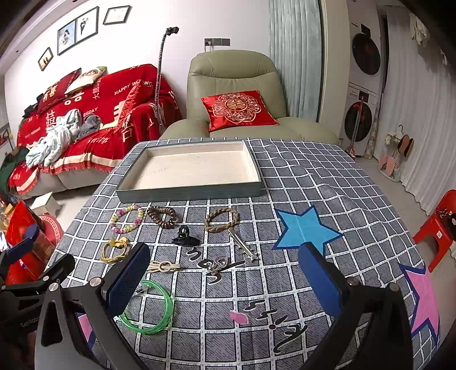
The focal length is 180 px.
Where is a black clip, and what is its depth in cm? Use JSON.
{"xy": [185, 238], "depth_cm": 24.3}
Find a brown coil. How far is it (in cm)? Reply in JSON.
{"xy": [162, 216], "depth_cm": 30.1}
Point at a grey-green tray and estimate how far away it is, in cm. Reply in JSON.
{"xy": [188, 195], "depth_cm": 32.4}
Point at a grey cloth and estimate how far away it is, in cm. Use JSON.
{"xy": [299, 176], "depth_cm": 38.9}
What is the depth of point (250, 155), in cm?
40.4
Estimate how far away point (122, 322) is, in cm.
15.0
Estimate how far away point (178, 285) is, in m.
0.202
